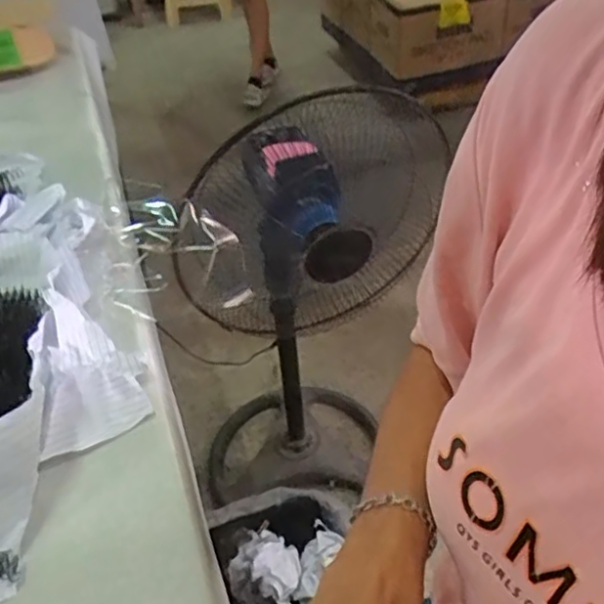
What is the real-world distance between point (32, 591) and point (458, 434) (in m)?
0.277

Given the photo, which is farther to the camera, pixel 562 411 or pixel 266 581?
pixel 266 581

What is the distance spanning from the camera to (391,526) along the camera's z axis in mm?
319

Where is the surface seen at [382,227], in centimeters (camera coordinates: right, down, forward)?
(12.0, -11.1, 95.6)

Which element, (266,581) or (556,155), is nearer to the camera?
(556,155)

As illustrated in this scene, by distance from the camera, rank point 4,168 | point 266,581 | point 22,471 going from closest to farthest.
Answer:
1. point 22,471
2. point 4,168
3. point 266,581

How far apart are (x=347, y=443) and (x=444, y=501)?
3.637 ft

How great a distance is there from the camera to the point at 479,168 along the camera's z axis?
30.8 centimetres

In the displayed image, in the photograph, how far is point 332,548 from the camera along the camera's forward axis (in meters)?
0.882

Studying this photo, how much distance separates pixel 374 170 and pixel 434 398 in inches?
22.04

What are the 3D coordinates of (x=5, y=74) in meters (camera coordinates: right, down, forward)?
(-0.470, -0.360, 1.019)

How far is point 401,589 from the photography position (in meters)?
0.290

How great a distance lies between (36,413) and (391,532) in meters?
0.237

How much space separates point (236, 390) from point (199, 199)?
0.884m

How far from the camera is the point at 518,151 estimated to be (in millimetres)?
282

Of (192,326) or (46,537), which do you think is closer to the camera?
(46,537)

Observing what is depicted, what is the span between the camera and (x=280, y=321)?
1.051 m

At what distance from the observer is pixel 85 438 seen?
46.3cm

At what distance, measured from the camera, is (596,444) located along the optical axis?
9.04 inches

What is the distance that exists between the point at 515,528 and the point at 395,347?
132.3cm

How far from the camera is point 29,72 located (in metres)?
1.056

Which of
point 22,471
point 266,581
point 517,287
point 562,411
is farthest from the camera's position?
point 266,581

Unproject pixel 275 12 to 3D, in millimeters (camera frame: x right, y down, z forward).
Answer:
(-95, -1026, 2276)
